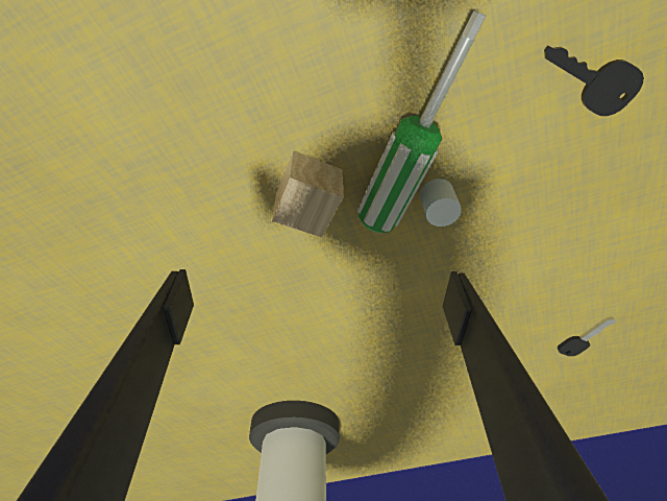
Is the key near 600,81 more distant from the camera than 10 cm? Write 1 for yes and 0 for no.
1
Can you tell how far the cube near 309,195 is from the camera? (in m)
0.216 m
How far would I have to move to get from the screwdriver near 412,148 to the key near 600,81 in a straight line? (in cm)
9.8 cm
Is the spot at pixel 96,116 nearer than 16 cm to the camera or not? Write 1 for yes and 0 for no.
0
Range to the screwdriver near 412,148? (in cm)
20.7 cm
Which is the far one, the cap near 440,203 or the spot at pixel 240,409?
The spot at pixel 240,409
